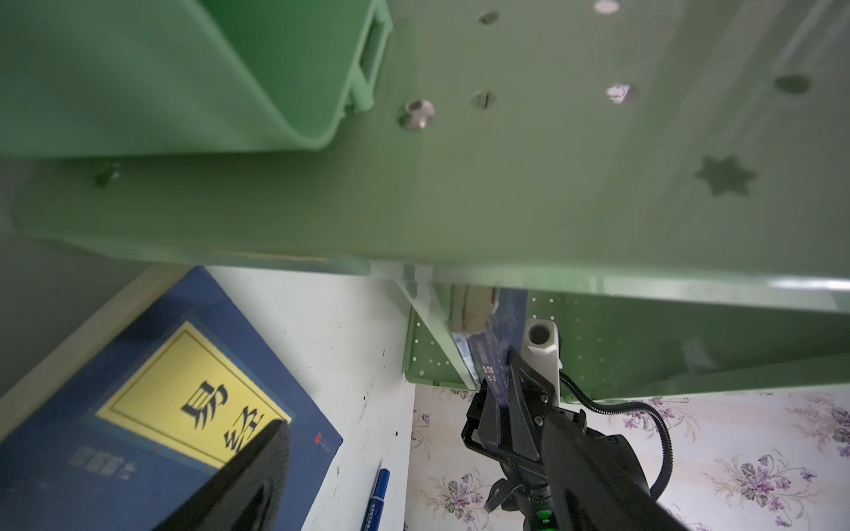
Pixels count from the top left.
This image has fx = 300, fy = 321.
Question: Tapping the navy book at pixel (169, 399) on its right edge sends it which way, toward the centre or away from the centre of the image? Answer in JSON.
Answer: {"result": "away from the centre"}

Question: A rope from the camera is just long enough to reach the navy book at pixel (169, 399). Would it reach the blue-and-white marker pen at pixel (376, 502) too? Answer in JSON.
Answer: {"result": "no"}

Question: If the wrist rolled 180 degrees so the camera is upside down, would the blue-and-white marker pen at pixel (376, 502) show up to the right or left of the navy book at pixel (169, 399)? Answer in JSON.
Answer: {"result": "left"}

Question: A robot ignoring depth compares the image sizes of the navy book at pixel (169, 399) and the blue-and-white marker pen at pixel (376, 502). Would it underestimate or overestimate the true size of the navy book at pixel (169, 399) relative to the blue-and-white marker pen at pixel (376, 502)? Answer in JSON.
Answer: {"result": "overestimate"}

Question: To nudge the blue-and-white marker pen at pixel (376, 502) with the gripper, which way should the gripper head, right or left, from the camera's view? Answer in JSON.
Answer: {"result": "left"}

